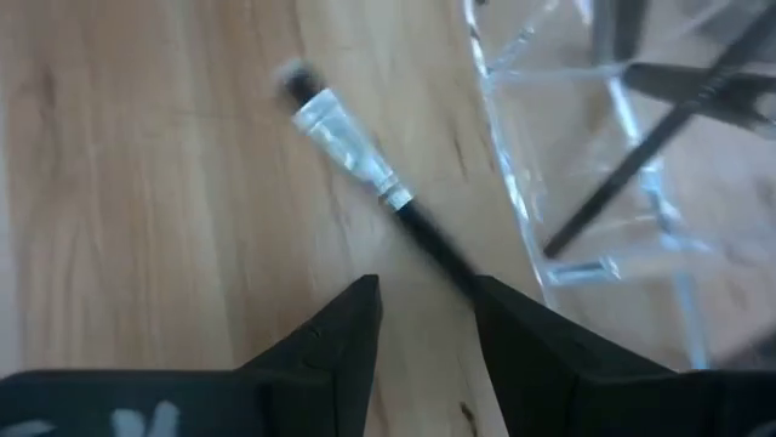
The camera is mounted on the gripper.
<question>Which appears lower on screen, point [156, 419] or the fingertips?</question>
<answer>point [156, 419]</answer>
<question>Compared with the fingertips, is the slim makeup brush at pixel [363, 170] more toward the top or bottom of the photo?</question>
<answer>top</answer>
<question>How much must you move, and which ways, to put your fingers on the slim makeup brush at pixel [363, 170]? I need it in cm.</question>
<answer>left by 1.8 cm, up by 2.8 cm, forward by 2.2 cm</answer>
